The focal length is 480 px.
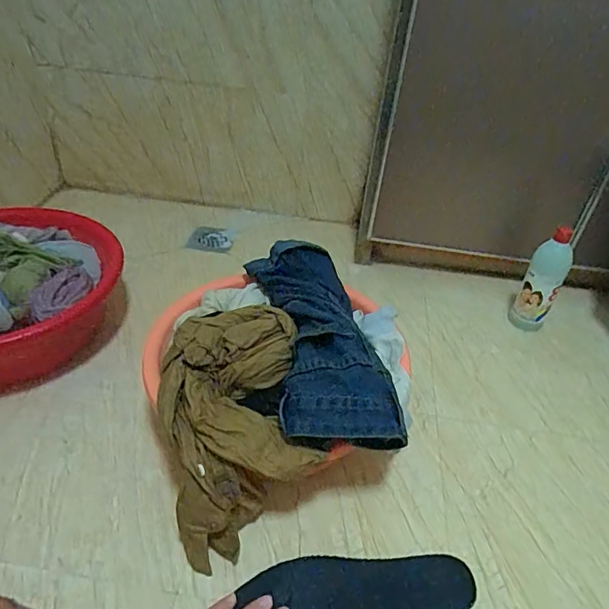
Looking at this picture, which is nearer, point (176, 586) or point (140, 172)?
point (176, 586)

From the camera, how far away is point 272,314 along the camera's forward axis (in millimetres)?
580

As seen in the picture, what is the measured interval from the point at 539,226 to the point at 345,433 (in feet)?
2.140

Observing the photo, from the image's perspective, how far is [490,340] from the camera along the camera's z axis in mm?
876

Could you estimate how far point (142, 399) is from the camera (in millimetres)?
706

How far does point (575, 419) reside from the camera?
0.736m

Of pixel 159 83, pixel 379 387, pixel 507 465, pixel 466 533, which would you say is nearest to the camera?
pixel 379 387

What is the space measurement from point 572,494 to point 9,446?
29.40 inches

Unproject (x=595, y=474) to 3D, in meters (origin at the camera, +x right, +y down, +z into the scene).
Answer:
(0.401, 0.234, 0.665)

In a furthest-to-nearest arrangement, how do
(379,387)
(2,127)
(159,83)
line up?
(2,127) → (159,83) → (379,387)

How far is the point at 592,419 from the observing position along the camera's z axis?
736mm

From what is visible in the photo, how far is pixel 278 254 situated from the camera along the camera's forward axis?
716mm

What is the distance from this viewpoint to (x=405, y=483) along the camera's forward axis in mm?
628

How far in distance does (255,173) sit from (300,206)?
0.132 m

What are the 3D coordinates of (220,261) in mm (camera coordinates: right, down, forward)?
(-176, -89, 1009)

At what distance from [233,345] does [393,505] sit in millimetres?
288

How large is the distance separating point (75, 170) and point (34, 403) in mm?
723

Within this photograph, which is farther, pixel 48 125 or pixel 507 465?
pixel 48 125

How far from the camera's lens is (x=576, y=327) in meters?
0.938

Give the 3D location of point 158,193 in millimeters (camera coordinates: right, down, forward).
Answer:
(-374, -285, 1239)

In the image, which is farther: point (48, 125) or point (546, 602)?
point (48, 125)

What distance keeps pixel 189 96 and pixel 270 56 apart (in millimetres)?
191

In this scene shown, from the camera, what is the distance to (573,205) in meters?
0.878
